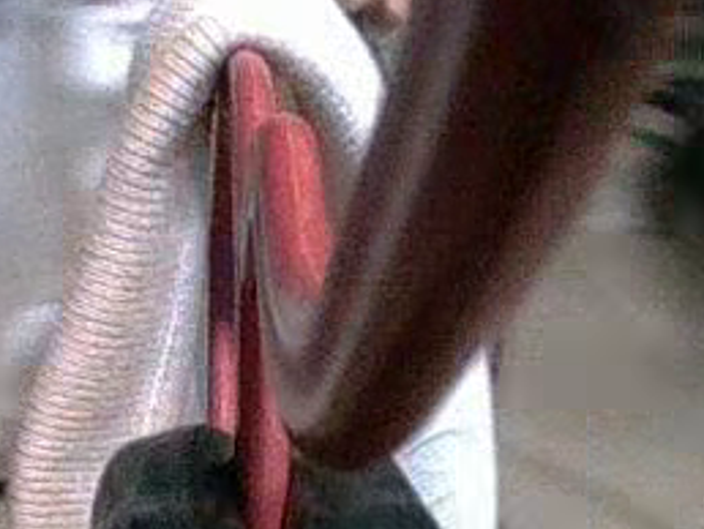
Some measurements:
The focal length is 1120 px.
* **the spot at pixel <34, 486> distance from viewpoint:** 11 centimetres
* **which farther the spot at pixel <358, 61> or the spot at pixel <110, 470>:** the spot at pixel <358, 61>
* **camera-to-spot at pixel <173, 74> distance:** 11 centimetres
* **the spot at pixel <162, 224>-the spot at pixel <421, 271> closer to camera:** the spot at pixel <421, 271>
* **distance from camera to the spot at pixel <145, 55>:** 11 centimetres
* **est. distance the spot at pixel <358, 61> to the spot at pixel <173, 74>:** 2 centimetres
